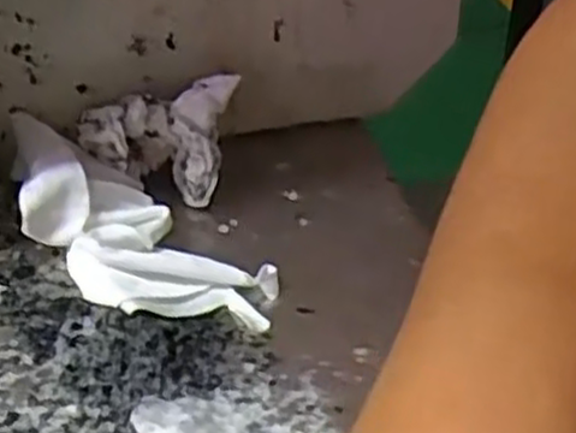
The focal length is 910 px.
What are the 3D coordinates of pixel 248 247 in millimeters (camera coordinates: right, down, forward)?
(-15, 12, 346)

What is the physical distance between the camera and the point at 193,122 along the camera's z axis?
346mm

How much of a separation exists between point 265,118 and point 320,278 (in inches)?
3.64

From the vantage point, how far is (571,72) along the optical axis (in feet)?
0.64

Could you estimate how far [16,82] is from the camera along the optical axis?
0.35 meters

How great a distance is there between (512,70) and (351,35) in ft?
0.54

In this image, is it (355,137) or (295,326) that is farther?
(355,137)

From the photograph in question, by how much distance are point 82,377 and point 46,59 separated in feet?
0.41

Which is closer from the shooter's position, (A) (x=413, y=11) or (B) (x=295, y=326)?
(B) (x=295, y=326)

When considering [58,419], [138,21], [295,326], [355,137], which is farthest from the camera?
[355,137]

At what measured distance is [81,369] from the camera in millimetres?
286

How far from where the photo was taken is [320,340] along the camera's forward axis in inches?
11.85

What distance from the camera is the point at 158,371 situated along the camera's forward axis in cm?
28.7

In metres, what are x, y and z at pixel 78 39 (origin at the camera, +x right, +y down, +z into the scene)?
(-0.079, -0.067, 0.343)

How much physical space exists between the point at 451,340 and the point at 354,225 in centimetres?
20.6

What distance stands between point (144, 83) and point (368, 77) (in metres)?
0.09

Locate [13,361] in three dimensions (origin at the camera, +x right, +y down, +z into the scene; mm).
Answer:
(-89, 47, 296)

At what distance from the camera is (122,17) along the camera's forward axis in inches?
13.46

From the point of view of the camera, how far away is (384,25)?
374 millimetres

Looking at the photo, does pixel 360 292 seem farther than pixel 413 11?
No

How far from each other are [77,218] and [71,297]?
2.8 cm

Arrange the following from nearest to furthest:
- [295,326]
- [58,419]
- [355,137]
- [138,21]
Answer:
[58,419] < [295,326] < [138,21] < [355,137]

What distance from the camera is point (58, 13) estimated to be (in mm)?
333
